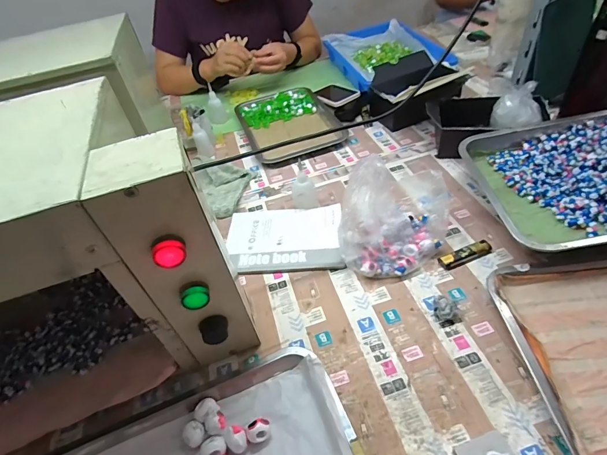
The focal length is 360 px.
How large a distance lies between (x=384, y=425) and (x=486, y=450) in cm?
9.8

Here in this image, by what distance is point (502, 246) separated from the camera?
54.2 cm

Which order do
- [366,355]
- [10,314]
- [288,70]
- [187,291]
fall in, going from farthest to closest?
[288,70] > [10,314] > [366,355] > [187,291]

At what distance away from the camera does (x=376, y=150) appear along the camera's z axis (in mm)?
752

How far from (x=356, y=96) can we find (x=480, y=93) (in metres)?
0.28

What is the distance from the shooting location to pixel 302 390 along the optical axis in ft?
1.36

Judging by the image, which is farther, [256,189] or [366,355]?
[256,189]

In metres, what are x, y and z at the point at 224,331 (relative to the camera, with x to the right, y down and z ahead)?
(-0.088, 0.115, 0.401)

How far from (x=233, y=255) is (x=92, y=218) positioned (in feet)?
1.00

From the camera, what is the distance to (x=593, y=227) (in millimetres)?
499

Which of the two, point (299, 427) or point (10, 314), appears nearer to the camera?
point (299, 427)

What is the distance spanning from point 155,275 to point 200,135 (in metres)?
0.52

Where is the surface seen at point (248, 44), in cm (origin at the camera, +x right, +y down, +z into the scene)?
(-15.6, -52.5, 103.1)

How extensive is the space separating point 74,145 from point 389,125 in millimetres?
630

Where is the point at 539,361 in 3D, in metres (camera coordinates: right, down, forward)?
(0.261, 0.149, 0.399)

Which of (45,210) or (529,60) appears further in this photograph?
(529,60)

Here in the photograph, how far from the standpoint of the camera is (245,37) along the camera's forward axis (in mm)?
1014

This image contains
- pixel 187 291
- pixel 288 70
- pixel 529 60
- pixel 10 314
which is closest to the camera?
pixel 187 291

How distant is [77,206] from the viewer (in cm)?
27.2

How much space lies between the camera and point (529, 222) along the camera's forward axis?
1.759 ft

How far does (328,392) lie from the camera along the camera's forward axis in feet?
1.29

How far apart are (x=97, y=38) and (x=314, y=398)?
2.184ft

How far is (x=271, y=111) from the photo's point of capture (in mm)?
890
